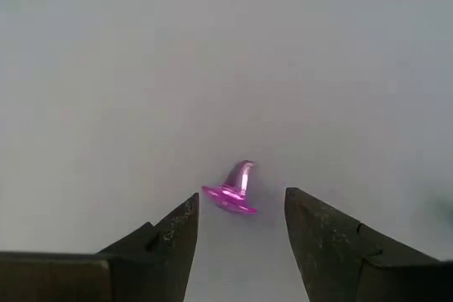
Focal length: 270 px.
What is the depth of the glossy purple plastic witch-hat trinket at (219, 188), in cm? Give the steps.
Physical size ≈ 1.8 cm
Endpoints: (203, 190), (246, 187)
Size in pixels = sqrt((246 - 203)^2 + (190 - 187)^2) = 43 px
Depth = focal length * physical size / size in pixels = 270 * 1.8 / 43 = 11.3 cm
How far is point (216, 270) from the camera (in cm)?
11.2
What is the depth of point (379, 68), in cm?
11.6
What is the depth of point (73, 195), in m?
0.121
